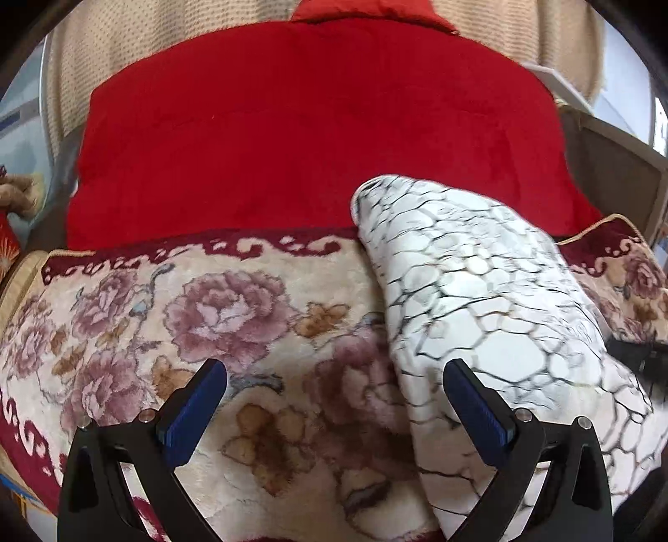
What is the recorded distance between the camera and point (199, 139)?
0.38 m

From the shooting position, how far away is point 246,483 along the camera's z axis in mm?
130

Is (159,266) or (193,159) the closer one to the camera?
(159,266)

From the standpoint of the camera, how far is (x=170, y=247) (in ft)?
1.12

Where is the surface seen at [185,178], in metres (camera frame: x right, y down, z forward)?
(-0.273, -0.201, 0.387)

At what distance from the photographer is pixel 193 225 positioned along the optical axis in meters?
0.39

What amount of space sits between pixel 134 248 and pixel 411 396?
1.618 feet

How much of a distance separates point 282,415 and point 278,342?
0.231 ft

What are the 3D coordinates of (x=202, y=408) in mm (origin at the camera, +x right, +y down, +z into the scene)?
(-50, 47, 82)

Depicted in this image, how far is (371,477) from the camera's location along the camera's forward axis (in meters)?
0.13

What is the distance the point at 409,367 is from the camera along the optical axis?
13.9cm

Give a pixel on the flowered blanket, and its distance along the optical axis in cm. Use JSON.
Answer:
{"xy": [208, 317], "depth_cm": 23.9}

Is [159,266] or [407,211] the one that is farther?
[159,266]

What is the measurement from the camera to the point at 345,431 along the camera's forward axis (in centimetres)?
16.3

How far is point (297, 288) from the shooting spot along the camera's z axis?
10.86 inches

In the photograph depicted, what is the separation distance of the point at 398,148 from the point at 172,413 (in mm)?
472

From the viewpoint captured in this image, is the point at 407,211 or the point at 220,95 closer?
the point at 407,211

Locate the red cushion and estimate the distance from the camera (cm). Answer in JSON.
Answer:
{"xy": [312, 137], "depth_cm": 39.4}

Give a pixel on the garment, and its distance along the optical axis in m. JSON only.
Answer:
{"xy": [480, 300], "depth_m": 0.140}

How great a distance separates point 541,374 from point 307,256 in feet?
0.91
